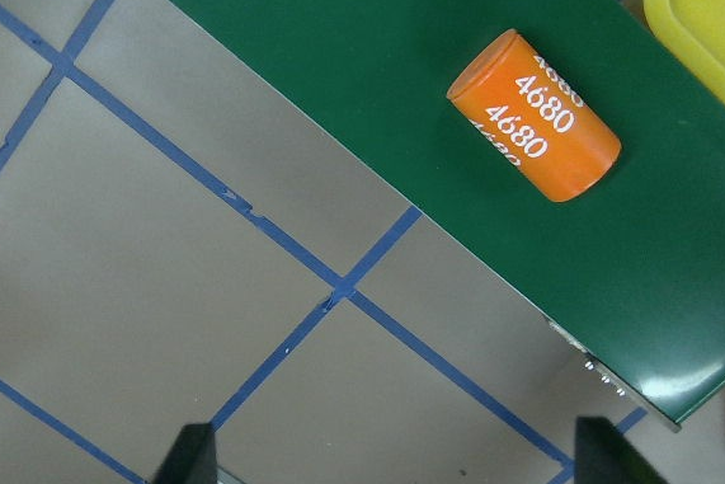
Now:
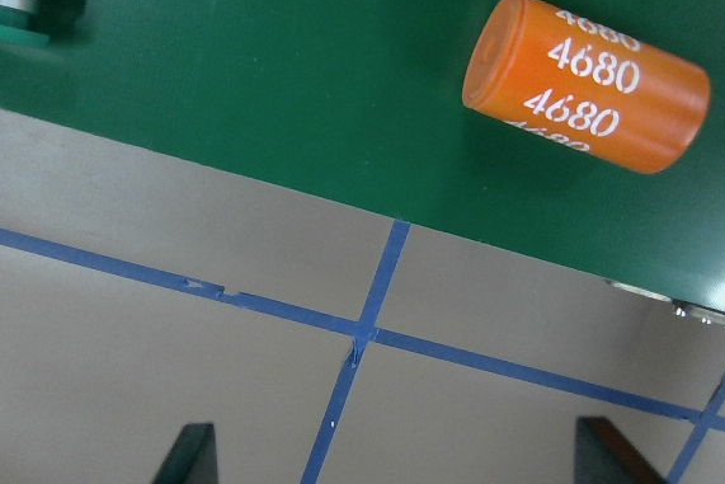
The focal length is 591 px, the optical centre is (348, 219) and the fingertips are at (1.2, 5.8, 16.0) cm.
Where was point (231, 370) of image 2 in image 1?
[227, 273]
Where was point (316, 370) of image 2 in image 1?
[294, 302]
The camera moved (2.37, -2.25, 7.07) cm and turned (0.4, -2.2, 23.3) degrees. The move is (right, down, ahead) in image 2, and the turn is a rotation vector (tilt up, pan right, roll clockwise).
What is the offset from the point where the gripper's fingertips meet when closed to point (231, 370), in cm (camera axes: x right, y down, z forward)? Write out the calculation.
Match in image 1: (227, 273)
Lens distortion: small
With the camera's turn undone = (227, 273) rotated by (-0.4, 2.2, -23.3) degrees = (282, 315)
Disparity in y = 315 − 370 = -55 px
Pixels from centre = 315 − 219 = 96 px
Depth = (focal length × move down − pixels from centre × move ahead) / disparity = (591 × (-2.25) − 96 × 7.07) / (-55) = (-1329.75 − 678.72) / (-55) = -2008.47 / (-55) = 36.5 cm
Right of the camera = (x − centre x) × depth / focal length = (231 − 348) × 36.5 / 591 = -7.2 cm
Down from the camera = (y − centre y) × depth / focal length = (370 − 219) × 36.5 / 591 = 9.3 cm
Offset = (right, down, depth) − fingertips = (-7.2, 9.3, 36.5) − (1.2, 5.8, 16.0) = (-8.4, 3.5, 20.5) cm
Would the fingertips close on that exact spot? no
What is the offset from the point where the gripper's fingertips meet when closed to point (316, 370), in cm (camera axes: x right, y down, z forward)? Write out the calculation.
Match in image 1: (294, 302)
Lens distortion: small
With the camera's turn undone = (294, 302) rotated by (-0.4, 2.2, -23.3) degrees = (354, 316)
Disparity in y = 316 − 370 = -54 px
Pixels from centre = 316 − 219 = 97 px
Depth = (focal length × move down − pixels from centre × move ahead) / disparity = (591 × (-2.25) − 97 × 7.07) / (-54) = (-1329.75 − 685.79) / (-54) = -2015.54 / (-54) = 37.3 cm
Right of the camera = (x − centre x) × depth / focal length = (316 − 348) × 37.3 / 591 = -2.0 cm
Down from the camera = (y − centre y) × depth / focal length = (370 − 219) × 37.3 / 591 = 9.5 cm
Offset = (right, down, depth) − fingertips = (-2.0, 9.5, 37.3) − (1.2, 5.8, 16.0) = (-3.2, 3.7, 21.3) cm
Would the fingertips close on that exact spot? no
